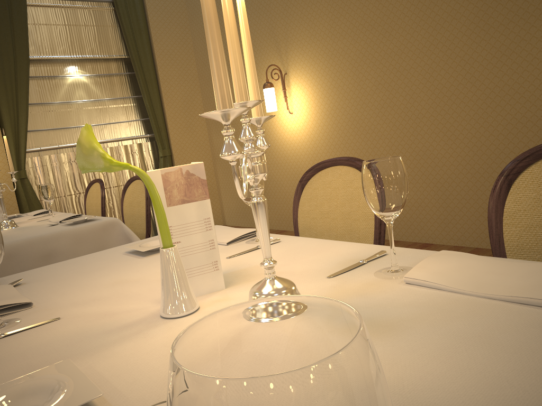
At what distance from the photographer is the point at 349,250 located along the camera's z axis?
1159 mm

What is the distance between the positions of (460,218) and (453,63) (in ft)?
3.84

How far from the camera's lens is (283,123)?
504 centimetres

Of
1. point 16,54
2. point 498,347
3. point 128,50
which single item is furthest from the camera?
point 128,50

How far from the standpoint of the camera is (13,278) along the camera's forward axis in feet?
4.72

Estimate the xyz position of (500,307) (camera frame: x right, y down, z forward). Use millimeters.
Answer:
(343, 156, 701)

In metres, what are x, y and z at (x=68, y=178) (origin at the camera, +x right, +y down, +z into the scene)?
(-2.31, -0.27, 5.35)

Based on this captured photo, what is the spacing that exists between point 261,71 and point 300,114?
759mm

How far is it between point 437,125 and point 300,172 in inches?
66.0

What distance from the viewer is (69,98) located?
17.7 feet

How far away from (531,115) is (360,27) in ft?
5.28

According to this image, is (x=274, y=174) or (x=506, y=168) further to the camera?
(x=274, y=174)

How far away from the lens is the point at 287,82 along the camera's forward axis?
15.9 ft

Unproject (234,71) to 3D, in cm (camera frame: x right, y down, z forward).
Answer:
(-6, -21, 77)

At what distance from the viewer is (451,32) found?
3.40m

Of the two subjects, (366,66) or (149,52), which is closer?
(366,66)

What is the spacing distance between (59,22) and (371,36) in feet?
11.5

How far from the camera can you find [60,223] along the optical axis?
276 centimetres

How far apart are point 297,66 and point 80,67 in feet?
8.54

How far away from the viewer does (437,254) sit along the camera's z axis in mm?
912

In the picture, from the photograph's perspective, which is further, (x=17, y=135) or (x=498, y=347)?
(x=17, y=135)

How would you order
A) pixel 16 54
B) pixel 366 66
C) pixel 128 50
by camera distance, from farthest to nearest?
pixel 128 50, pixel 16 54, pixel 366 66

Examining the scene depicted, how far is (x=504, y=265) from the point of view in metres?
0.82
